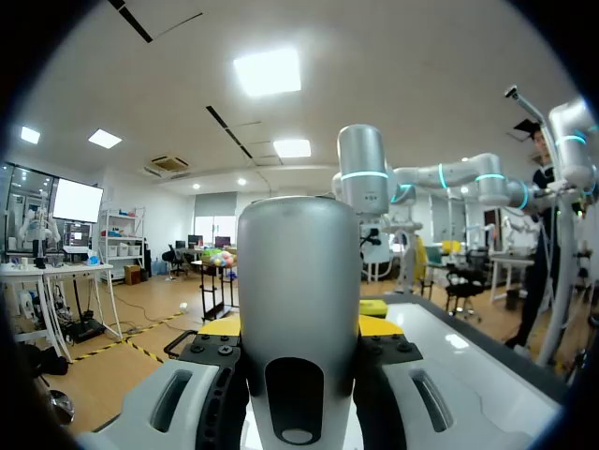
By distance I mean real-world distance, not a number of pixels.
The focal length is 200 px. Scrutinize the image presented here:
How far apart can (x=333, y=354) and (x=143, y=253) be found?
17.095 ft

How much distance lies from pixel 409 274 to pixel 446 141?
2.338 m

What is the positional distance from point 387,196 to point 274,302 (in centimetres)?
35.5

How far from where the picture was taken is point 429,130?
2261 millimetres

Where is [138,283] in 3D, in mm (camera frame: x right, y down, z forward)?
(-3502, 1093, 3018)

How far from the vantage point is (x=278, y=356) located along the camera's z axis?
63 mm

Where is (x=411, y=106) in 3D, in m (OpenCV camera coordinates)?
(1.335, -1.563, 1.835)

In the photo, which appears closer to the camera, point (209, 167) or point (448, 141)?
point (448, 141)

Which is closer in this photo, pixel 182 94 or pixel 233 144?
pixel 182 94

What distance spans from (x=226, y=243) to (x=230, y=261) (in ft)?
10.125

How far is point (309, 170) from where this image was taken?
13.712 ft

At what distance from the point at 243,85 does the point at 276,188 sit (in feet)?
12.032

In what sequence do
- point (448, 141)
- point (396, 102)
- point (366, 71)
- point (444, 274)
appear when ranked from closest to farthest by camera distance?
1. point (366, 71)
2. point (396, 102)
3. point (448, 141)
4. point (444, 274)

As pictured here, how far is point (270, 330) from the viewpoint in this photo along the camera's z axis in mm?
65

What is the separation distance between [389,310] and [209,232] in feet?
17.863

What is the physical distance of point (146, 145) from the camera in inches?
92.98

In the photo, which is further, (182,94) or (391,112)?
(391,112)

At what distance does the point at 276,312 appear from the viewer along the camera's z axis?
0.213 feet

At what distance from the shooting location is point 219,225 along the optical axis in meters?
5.171

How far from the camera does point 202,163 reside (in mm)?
3638

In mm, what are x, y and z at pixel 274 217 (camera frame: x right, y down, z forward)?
(-10, -5, 68)

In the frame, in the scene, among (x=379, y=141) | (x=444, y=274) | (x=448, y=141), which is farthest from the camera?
(x=444, y=274)

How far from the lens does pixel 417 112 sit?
191.2 centimetres
